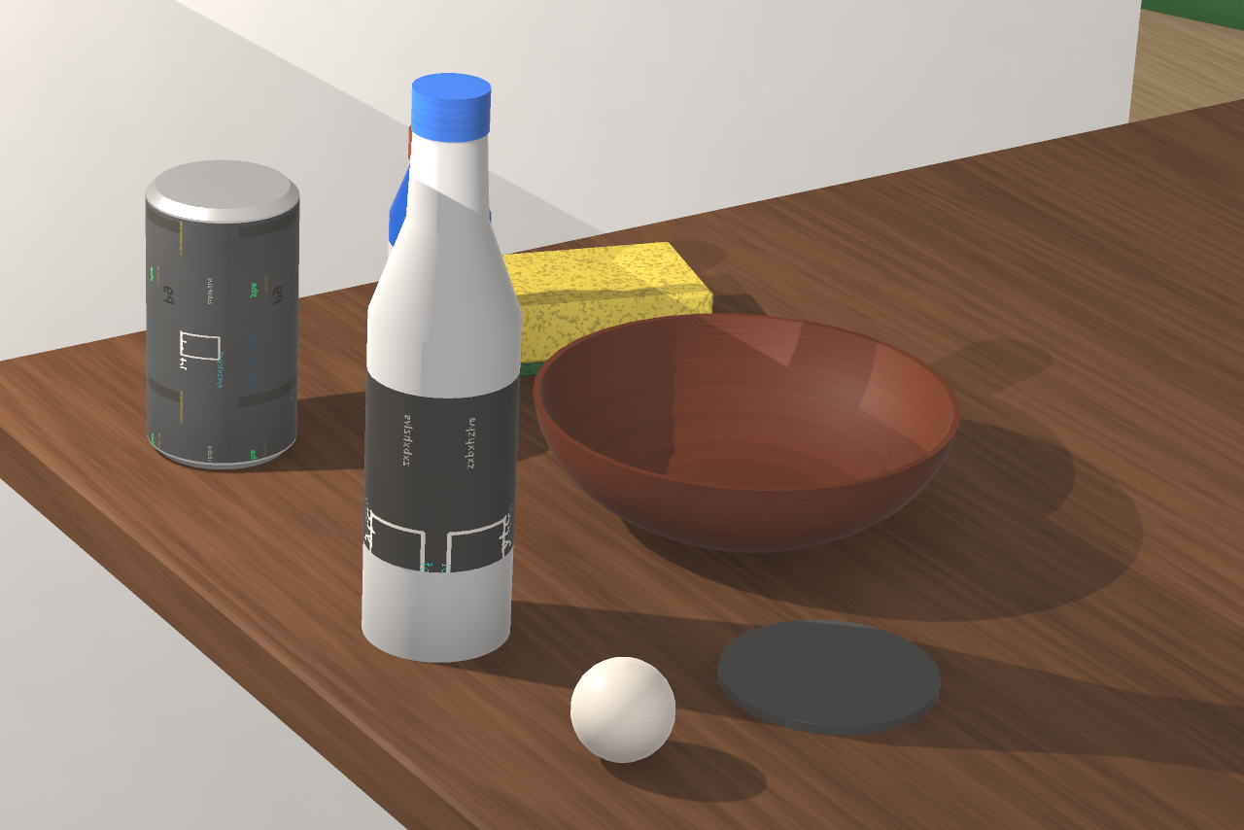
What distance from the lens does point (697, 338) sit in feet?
5.591

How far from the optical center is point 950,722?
58.31 inches

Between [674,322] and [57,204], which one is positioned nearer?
[674,322]

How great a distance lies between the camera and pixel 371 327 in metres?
1.467

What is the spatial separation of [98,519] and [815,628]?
31.6 centimetres

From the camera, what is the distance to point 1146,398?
1.772 meters

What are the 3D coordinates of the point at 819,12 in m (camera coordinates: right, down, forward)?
(0.122, -0.248, 2.338)

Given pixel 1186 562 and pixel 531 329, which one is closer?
pixel 1186 562

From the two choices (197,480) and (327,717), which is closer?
(327,717)

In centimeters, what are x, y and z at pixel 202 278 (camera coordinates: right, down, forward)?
(-17.8, -5.8, 161.6)

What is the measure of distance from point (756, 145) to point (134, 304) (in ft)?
1.413

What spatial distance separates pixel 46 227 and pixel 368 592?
0.631 metres

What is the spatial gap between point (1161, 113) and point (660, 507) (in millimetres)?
3159

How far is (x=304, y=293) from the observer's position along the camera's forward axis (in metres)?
2.195

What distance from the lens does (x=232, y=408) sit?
1.642 m

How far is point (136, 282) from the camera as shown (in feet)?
6.976

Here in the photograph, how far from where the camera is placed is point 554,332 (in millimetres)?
1757

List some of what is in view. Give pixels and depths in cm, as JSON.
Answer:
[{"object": "can", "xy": [222, 313], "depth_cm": 162.2}, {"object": "coaster", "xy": [829, 676], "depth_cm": 150.2}]
